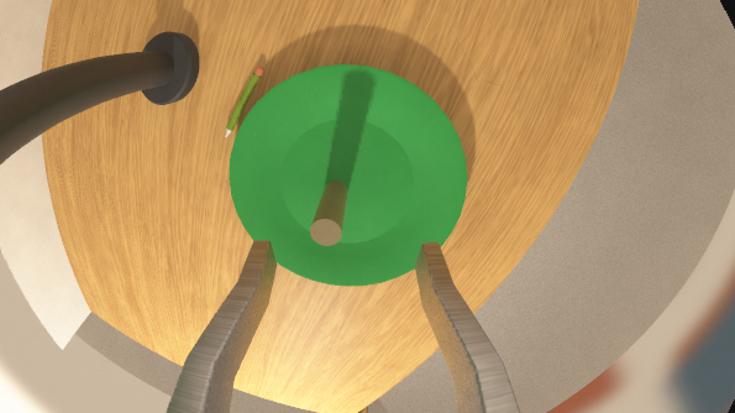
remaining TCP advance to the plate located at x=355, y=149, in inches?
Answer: around 6.5 inches
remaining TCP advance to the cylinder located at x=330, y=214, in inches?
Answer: around 3.1 inches
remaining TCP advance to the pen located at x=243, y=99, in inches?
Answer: around 7.0 inches
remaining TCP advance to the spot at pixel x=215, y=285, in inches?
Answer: around 5.1 inches
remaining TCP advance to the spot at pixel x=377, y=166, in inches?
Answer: around 6.3 inches
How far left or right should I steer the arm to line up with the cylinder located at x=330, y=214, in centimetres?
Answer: left by 1.4 centimetres
